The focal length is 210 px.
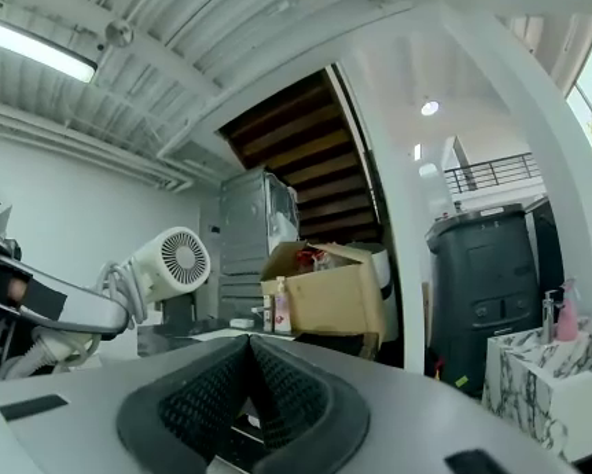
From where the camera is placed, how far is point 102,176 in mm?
1805

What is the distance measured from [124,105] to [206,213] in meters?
2.006

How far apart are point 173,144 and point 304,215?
1811mm

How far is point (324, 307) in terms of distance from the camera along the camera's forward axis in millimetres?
912

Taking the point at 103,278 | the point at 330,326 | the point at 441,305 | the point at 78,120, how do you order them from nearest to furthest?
1. the point at 103,278
2. the point at 330,326
3. the point at 441,305
4. the point at 78,120

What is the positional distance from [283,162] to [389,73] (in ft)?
5.069

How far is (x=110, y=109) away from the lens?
145.5 cm

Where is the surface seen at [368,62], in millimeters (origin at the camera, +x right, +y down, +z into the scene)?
(816, -1743, 1757)

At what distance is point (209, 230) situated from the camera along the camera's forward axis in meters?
3.115

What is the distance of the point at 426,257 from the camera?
1.302 metres

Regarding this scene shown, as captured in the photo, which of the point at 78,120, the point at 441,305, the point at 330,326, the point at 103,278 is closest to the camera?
the point at 103,278

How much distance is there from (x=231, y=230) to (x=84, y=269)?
1.718 metres

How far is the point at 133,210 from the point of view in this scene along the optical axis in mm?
2141

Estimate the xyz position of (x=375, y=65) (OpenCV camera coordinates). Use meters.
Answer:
(0.898, -1.742, 1.790)

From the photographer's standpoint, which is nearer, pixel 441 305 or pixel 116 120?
pixel 441 305

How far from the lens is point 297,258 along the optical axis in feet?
4.849

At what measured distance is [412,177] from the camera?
2214 millimetres

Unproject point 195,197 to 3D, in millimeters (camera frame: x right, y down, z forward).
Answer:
(-1662, -681, 3177)

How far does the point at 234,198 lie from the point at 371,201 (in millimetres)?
1585

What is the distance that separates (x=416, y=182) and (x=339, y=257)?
1.669 meters

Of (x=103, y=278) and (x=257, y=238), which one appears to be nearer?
(x=103, y=278)

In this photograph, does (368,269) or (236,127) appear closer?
(368,269)

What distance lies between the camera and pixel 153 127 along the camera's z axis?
1883 mm
